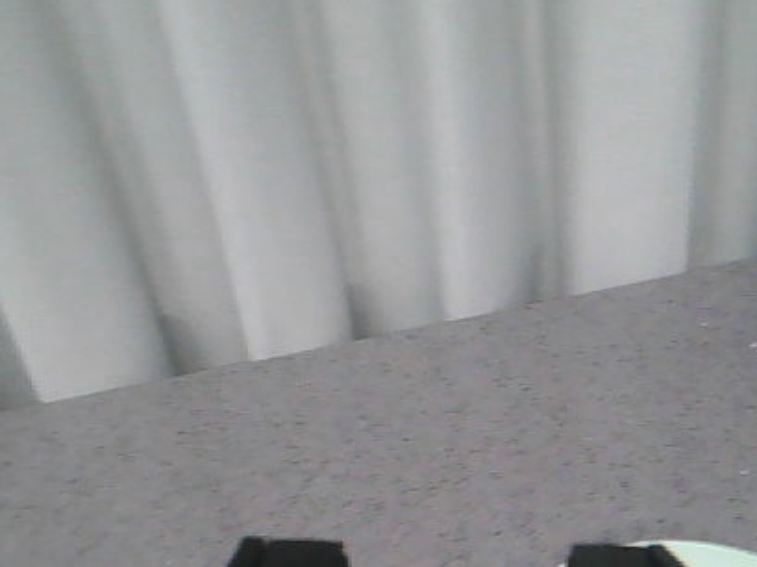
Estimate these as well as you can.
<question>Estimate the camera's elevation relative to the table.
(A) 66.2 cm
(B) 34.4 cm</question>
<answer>(B) 34.4 cm</answer>
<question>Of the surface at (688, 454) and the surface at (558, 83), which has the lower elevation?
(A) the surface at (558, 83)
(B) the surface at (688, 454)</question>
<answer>(B) the surface at (688, 454)</answer>
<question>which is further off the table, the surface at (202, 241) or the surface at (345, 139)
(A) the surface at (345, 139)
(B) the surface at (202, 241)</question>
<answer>(A) the surface at (345, 139)</answer>
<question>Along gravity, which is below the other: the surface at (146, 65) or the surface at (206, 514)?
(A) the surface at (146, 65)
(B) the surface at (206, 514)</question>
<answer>(B) the surface at (206, 514)</answer>
